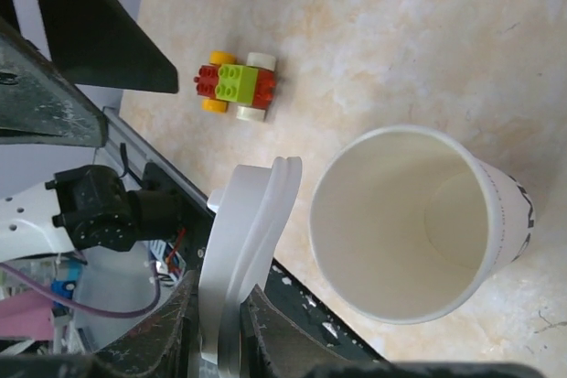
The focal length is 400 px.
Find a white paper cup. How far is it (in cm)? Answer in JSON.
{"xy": [423, 217], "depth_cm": 27.1}
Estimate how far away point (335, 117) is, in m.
0.328
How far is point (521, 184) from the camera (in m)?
0.227
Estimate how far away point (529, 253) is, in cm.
22.5
